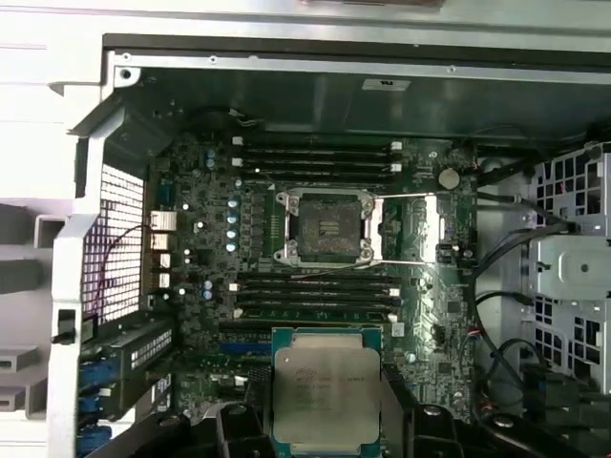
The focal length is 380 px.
1. Can you tell me whether point column 423, row 65 or point column 350, row 172 is closer to the camera?
A) point column 350, row 172 B) point column 423, row 65
B
2. Determine whether point column 142, row 362 or point column 178, row 261 is closer to the camera.
A) point column 178, row 261 B) point column 142, row 362
B
3. What's the depth of point column 155, row 441 in this frame?
A) 13.0cm B) 9.3cm
B
